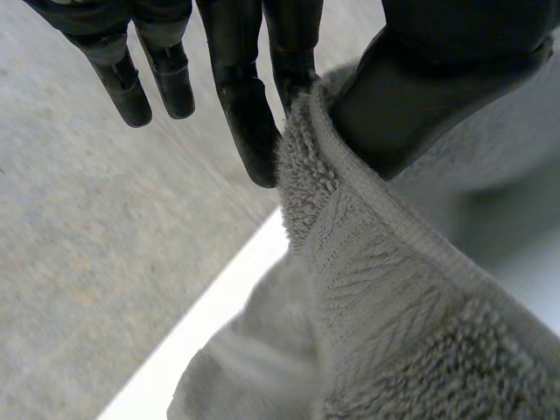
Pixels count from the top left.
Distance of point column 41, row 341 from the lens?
The camera is 20.9 inches from point column 41, row 341.

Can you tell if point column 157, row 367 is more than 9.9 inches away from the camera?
Yes.

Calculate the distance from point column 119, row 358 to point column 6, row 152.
Somewhere around 14.8 inches.

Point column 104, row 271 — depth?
The depth is 22.7 inches.

